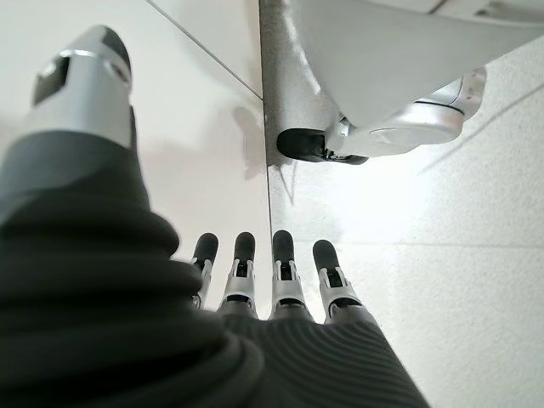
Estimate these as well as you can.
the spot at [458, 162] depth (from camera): 20 inches
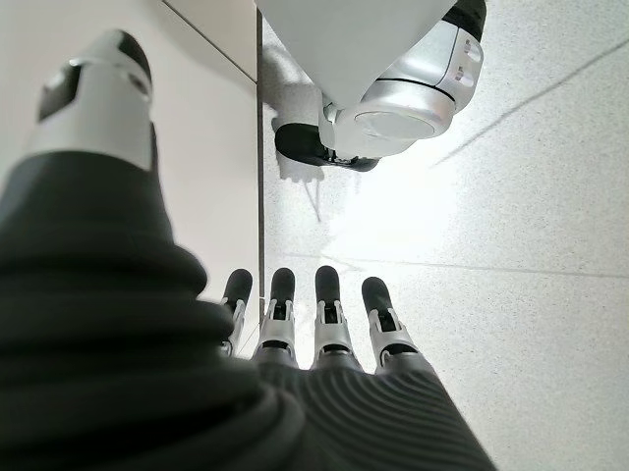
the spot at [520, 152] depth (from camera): 20 inches
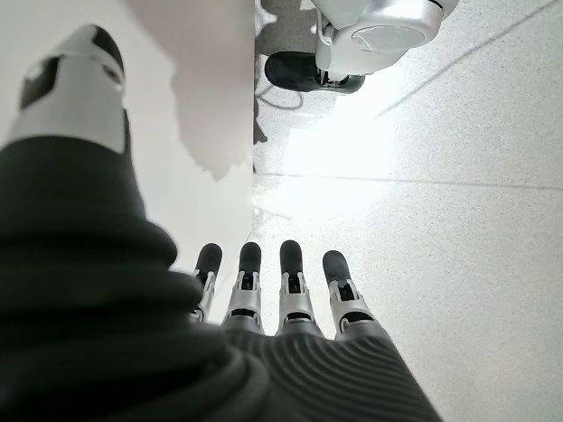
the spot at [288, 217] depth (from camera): 24 inches
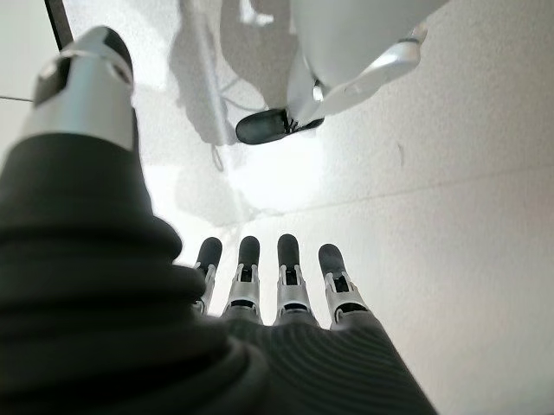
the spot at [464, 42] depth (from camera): 23 inches
